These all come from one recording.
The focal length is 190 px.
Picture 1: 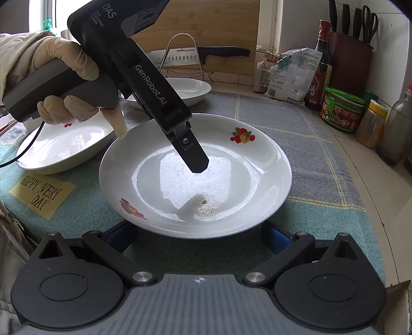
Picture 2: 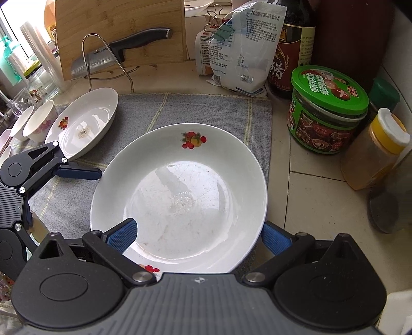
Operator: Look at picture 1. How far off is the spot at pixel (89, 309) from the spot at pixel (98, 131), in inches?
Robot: about 11.2in
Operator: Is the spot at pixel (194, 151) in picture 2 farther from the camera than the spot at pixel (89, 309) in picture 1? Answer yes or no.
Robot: yes
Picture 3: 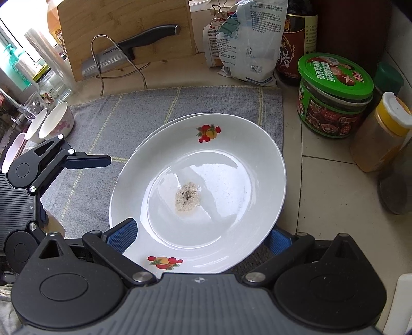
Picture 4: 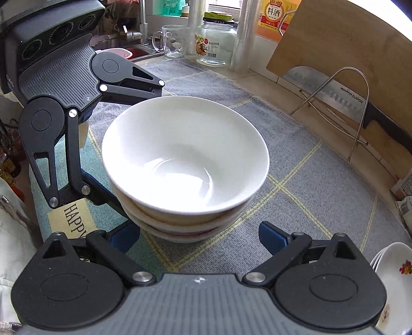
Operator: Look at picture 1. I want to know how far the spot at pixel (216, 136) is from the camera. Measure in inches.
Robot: about 9.4in
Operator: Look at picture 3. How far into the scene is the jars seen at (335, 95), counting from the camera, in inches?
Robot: about 6.0in
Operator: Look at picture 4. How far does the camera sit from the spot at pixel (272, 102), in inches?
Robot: about 13.9in
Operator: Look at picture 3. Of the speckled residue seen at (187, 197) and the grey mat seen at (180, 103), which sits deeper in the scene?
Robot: the grey mat
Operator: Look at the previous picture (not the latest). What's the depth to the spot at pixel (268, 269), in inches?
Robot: about 2.4in
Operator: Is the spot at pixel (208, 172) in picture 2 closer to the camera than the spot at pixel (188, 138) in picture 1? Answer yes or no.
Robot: no
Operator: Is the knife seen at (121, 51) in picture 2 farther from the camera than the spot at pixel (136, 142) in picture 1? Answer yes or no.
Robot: yes
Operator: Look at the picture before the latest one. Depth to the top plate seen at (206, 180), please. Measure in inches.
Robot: about 7.7in
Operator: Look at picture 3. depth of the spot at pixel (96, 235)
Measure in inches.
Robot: about 3.7in
